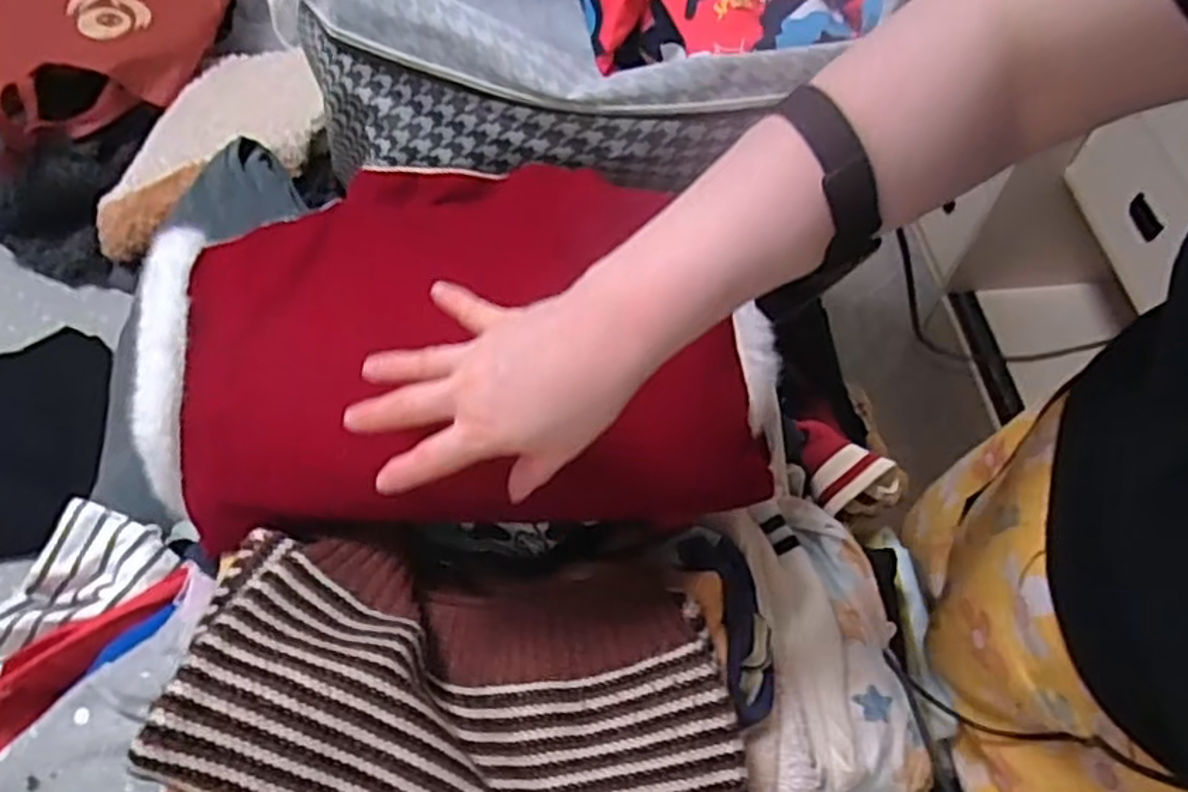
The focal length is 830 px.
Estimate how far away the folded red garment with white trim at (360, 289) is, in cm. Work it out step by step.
Endpoints: (130, 374), (736, 333)
Physical size ~ 39.7 cm
Size in the image = sqrt((736 - 130)**2 + (374 - 333)**2) = 607 px
Depth = focal length * physical size / size in the image = 830 * 39.7 / 607 = 54.3 cm
